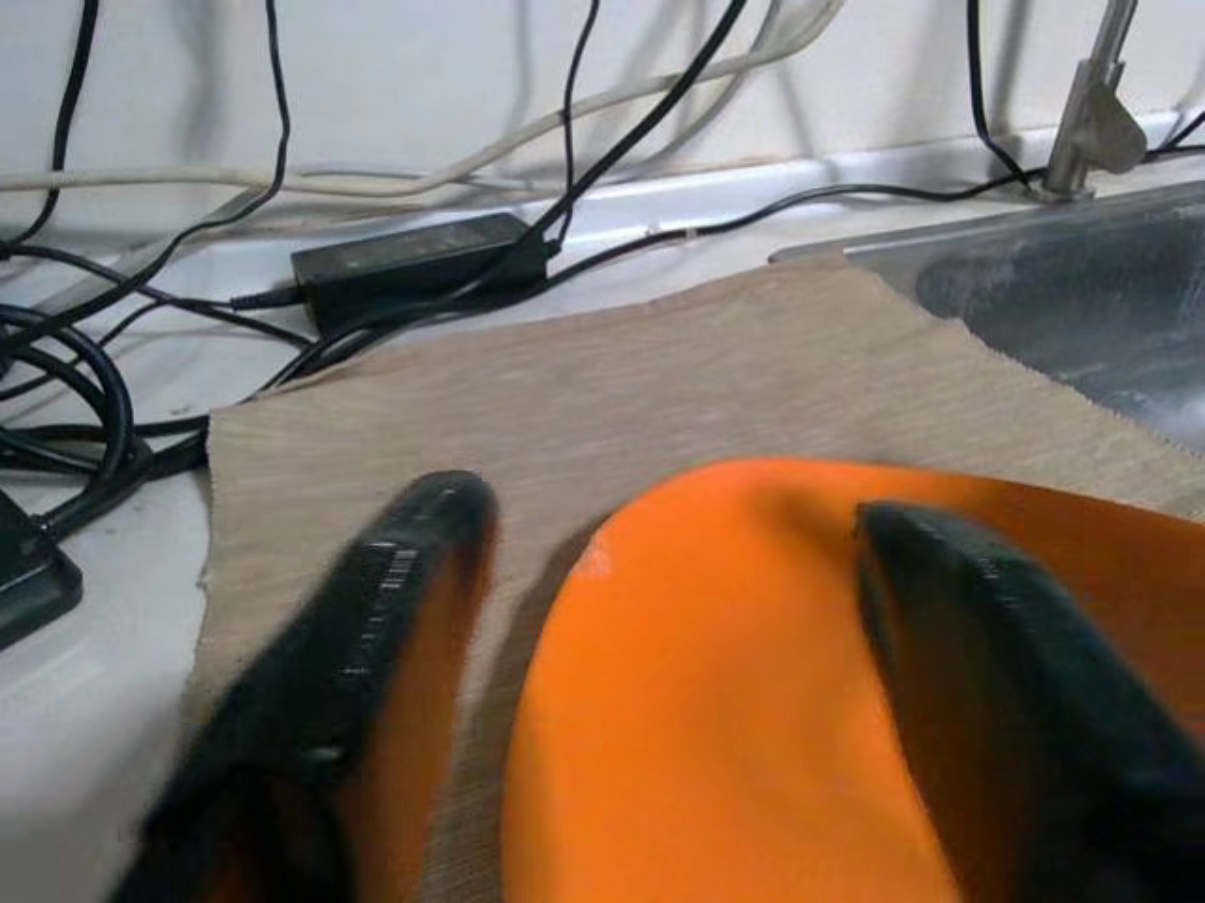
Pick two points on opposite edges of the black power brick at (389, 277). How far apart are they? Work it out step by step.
Real size ≈ 14.0 cm
Opposite edges: (301, 295), (549, 246)
Size in pixels = √((549 - 301)² + (295 - 246)²) = 253 px
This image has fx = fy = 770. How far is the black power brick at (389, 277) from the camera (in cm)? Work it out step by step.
Depth = focal length · real size / size in pixels = 770 · 14.0 / 253 = 42.6 cm
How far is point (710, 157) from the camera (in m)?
0.52
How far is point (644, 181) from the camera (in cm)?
51.3
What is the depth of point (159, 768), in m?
0.20
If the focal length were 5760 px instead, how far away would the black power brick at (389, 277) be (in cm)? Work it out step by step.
Depth = focal length · real size / size in pixels = 5760 · 14.0 / 253 = 318.7 cm
